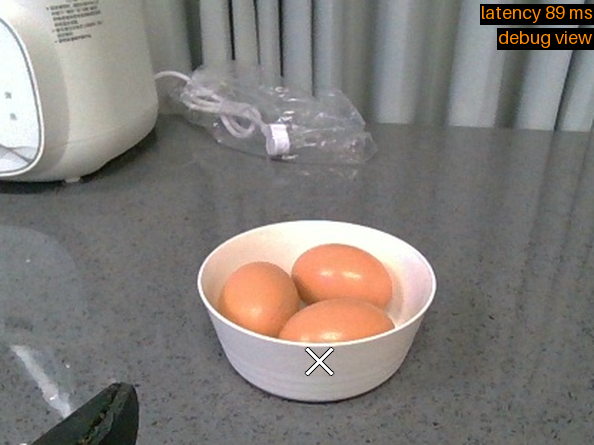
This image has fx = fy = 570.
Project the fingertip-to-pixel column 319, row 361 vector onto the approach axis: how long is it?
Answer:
Pixel column 319, row 361: 0.117 metres.
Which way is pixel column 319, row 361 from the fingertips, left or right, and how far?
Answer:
My estimate is 0.006 metres to the left.
